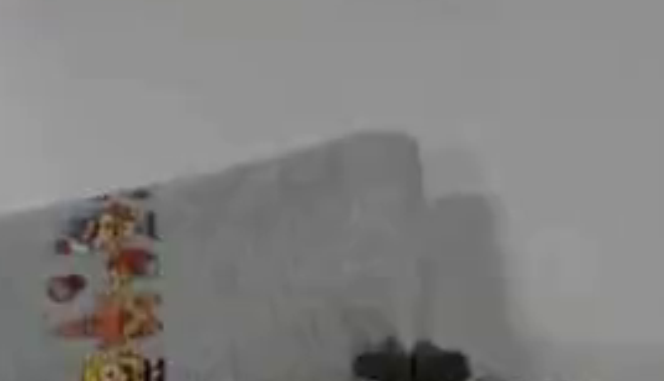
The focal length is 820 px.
**Question:** Calculate the distance from the spot at pixel 261,362 to the spot at pixel 234,204.
A: 4 centimeters B: 5 centimeters C: 7 centimeters D: 3 centimeters
**Answer:** C: 7 centimeters

**Question:** Distance of the spot at pixel 137,241 from camera < 70 centimeters?
A: Yes B: No
**Answer:** A: Yes

**Question:** Give an estimate of the distance between the spot at pixel 137,241 and the spot at pixel 30,28.
A: 90 centimeters B: 46 centimeters C: 24 centimeters
**Answer:** C: 24 centimeters

**Question:** I want to know how far the spot at pixel 28,100 is from the camera.
A: 21 centimeters B: 10 centimeters C: 82 centimeters D: 41 centimeters
**Answer:** D: 41 centimeters

**Question:** What's the camera depth reading for the spot at pixel 30,28?
A: 48 centimeters B: 32 centimeters
**Answer:** A: 48 centimeters

**Question:** Need depth of the spot at pixel 234,204 from the camera.
A: 30 centimeters B: 20 centimeters C: 13 centimeters D: 45 centimeters
**Answer:** A: 30 centimeters

